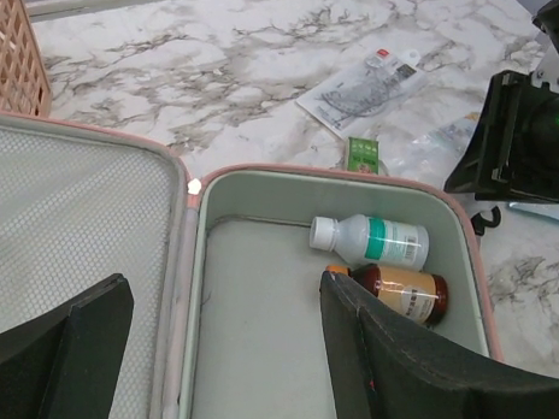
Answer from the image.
How far do the fingertips need to slide left or right to match up with the white bottle at [362, 238] (centimetres)?
Right: 10.7 cm
how far do the fingers have to go forward to get to the white bottle at [362, 238]
[centimetres]
Around 16.9 cm
Estimate how much forward motion is left before the fingertips come level with the brown bottle at [416, 295]. [centimetres]
Around 12.0 cm
Left of the end effector or right of it, where's the brown bottle at [416, 295]?
Right
